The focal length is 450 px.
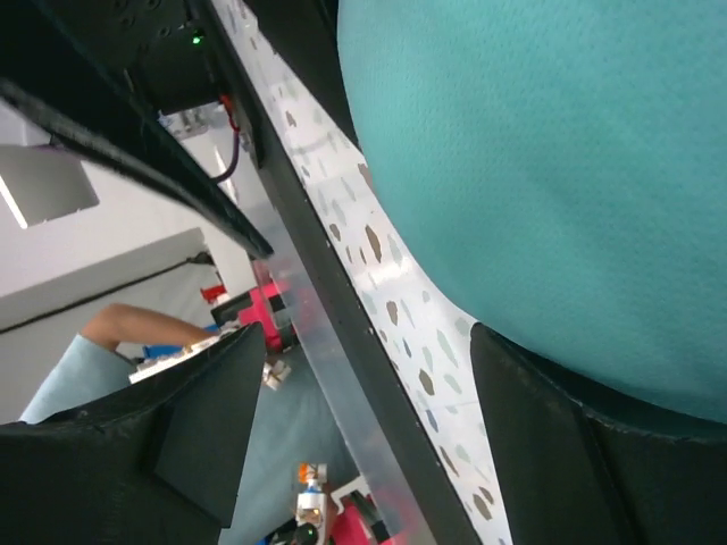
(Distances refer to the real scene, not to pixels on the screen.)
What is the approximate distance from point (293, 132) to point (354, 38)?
0.195 m

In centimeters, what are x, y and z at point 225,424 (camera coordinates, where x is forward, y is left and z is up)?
(10.7, 3.5, -3.5)

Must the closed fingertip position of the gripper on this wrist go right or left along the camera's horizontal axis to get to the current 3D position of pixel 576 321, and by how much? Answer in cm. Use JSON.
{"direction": "right", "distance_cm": 3.8}

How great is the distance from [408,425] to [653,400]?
0.776ft

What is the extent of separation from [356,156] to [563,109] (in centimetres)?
14.2

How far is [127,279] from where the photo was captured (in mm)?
2491

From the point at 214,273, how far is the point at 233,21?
242.5 cm

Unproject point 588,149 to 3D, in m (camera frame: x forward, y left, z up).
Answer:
(0.061, -0.030, 0.018)

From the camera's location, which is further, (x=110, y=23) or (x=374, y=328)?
(x=374, y=328)

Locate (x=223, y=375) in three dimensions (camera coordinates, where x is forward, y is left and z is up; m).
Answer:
(0.105, 0.035, -0.023)

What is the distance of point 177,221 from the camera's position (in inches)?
93.68

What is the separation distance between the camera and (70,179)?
96.8cm

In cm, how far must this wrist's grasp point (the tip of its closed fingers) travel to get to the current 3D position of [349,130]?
7.1

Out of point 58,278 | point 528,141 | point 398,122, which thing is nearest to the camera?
point 528,141

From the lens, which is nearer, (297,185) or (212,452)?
(212,452)

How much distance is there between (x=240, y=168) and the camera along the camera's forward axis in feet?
1.859

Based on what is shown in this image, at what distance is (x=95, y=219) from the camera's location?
2.245 metres

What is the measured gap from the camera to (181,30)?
1.183ft

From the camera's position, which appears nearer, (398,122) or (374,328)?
(398,122)

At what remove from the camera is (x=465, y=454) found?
221mm

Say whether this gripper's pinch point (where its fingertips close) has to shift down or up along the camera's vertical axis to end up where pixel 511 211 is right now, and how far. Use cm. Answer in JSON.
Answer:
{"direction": "up", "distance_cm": 3.0}

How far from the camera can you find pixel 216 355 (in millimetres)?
110

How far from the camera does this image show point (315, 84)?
0.498ft

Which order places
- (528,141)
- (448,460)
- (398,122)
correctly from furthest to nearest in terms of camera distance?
(448,460), (398,122), (528,141)

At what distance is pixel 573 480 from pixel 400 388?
0.698 ft

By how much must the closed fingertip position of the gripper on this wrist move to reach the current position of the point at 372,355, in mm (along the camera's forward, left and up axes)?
(168, -1, -36)

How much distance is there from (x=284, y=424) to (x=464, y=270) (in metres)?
0.946
